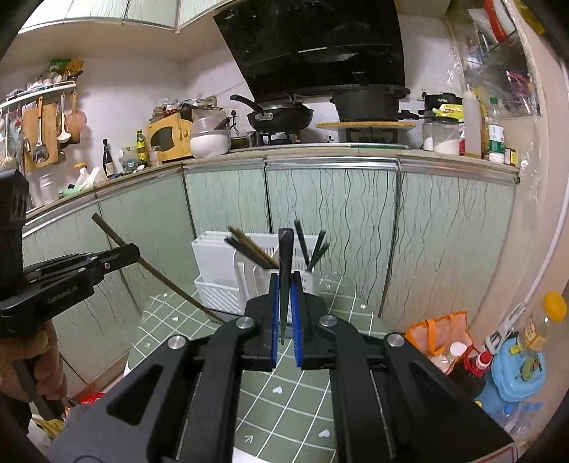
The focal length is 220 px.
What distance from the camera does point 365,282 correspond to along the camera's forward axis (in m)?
0.739

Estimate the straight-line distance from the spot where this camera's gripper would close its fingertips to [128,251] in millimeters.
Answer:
145

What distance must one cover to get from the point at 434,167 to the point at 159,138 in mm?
1425

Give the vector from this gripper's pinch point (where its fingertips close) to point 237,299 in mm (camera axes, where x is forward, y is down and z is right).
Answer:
(263, 99, -86)

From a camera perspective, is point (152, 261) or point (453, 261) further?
point (152, 261)

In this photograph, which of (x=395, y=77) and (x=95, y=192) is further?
(x=395, y=77)

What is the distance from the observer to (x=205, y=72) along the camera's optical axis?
1.297 m

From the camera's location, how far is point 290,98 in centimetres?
87.1

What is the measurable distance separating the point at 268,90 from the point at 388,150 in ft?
2.953

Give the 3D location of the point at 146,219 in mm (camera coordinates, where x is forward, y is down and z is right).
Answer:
(794, -33, -570)

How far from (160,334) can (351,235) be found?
62.6 centimetres

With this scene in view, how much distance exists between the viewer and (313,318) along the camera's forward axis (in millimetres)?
85

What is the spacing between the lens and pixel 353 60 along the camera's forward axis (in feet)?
2.606

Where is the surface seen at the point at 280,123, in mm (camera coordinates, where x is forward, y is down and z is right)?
(888, -455, -8)

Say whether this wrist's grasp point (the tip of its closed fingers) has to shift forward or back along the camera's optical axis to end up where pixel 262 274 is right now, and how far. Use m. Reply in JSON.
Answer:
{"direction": "forward", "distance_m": 0.221}

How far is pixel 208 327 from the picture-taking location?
0.422 meters

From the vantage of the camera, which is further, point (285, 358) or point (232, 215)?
point (232, 215)

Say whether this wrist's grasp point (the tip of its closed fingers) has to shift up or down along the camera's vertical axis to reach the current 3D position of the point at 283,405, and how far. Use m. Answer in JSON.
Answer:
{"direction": "down", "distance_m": 0.238}

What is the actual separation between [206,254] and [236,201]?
0.491 metres

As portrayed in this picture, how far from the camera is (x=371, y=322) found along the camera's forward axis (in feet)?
1.326

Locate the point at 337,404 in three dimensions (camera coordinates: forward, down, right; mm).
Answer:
(46, 51, 16)

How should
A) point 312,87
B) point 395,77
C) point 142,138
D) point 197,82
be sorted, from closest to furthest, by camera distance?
1. point 395,77
2. point 312,87
3. point 142,138
4. point 197,82

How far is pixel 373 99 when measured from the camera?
0.685 meters

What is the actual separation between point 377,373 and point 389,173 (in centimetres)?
62.3

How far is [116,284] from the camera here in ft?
2.179

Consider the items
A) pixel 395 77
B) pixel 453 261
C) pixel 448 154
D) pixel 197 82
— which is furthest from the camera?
pixel 197 82

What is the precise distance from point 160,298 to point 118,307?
39.7cm
